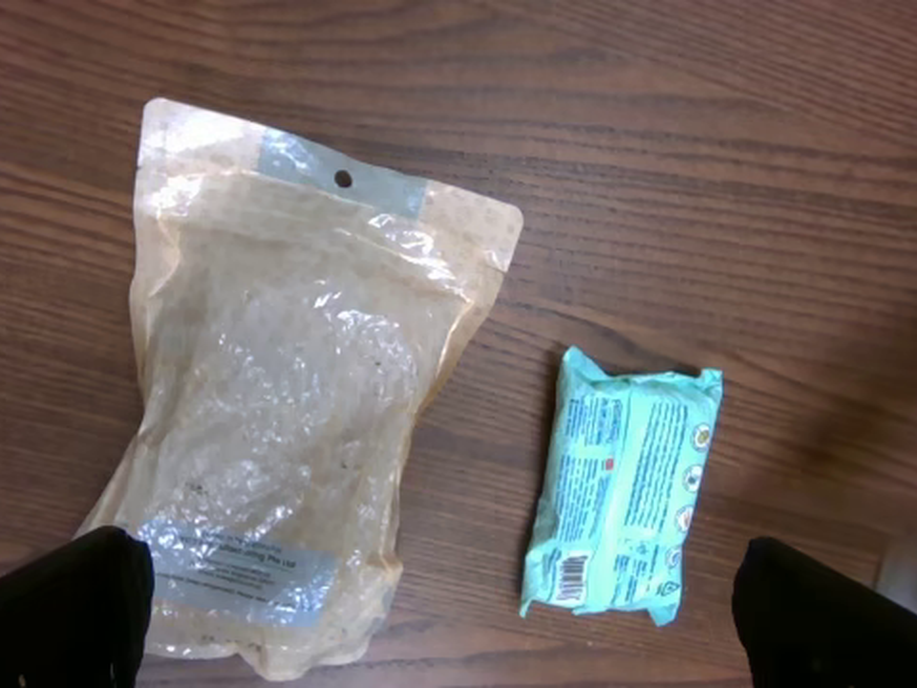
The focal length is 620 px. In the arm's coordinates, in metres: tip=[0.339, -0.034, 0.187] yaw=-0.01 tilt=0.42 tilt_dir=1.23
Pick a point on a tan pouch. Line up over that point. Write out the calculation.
Tan pouch: at (325, 260)
Going straight down, the gripper lands at: (376, 406)
Gap right in the image ≈ -0.021 m
Gap up in the image ≈ 0.059 m
Image right, in the arm's axes = (cos(yaw), sin(yaw)) = (cos(-0.01), sin(-0.01)) = (1.000, -0.010)
Image up, in the arm's axes = (-sin(yaw), cos(yaw)) = (0.010, 1.000)
Move = gap right * image right + gap up * image up = -0.021 * (1.000, -0.010) + 0.059 * (0.010, 1.000) = (-0.020, 0.059) m
Target = tip + move = (0.339, -0.034) + (-0.020, 0.059) = (0.319, 0.025) m
Length of the move = sqrt((-0.020)^2 + 0.059^2) = 0.062 m
Lined up to begin with (within 0.02 m)? 0.062 >= 0.02, so no
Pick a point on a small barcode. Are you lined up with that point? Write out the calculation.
Small barcode: at (572, 581)
Going straight down, the gripper lands at: (376, 406)
Gap right in the image ≈ 0.092 m
Gap up in the image ≈ -0.086 m
Image right, in the arm's axes = (cos(yaw), sin(yaw)) = (cos(-0.01), sin(-0.01)) = (1.000, -0.010)
Image up, in the arm's axes = (-sin(yaw), cos(yaw)) = (0.010, 1.000)
Move = gap right * image right + gap up * image up = 0.092 * (1.000, -0.010) + (-0.086) * (0.010, 1.000) = (0.091, -0.087) m
Target = tip + move = (0.339, -0.034) + (0.091, -0.087) = (0.430, -0.121) m
Length of the move = sqrt(0.091^2 + (-0.087)^2) = 0.126 m
Lined up (within 0.02 m)? 0.126 >= 0.02, so no
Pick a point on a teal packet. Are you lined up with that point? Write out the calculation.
Teal packet: at (635, 419)
Going straight down, the gripper lands at: (376, 406)
Gap right in the image ≈ 0.114 m
Gap up in the image ≈ -0.008 m
Image right, in the arm's axes = (cos(yaw), sin(yaw)) = (cos(-0.01), sin(-0.01)) = (1.000, -0.010)
Image up, in the arm's axes = (-sin(yaw), cos(yaw)) = (0.010, 1.000)
Move = gap right * image right + gap up * image up = 0.114 * (1.000, -0.010) + (-0.008) * (0.010, 1.000) = (0.114, -0.009) m
Target = tip + move = (0.339, -0.034) + (0.114, -0.009) = (0.453, -0.043) m
Length of the move = sqrt(0.114^2 + (-0.009)^2) = 0.114 m
Lined up (within 0.02 m)? 0.114 >= 0.02, so no
